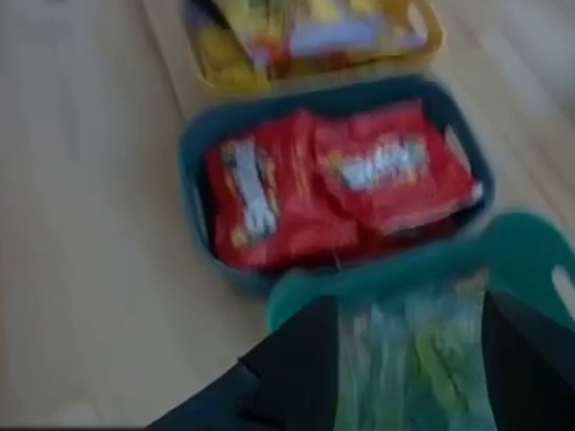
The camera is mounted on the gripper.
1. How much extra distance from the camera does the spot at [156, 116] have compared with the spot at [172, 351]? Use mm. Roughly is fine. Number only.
77
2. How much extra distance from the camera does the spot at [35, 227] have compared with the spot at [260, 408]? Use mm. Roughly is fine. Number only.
265
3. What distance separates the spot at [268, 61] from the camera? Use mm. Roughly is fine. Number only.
307
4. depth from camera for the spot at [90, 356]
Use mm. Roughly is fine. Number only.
289
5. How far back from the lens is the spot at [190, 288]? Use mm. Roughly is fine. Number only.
306
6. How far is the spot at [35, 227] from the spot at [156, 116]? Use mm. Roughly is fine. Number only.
102
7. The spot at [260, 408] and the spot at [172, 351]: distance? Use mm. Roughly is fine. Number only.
239
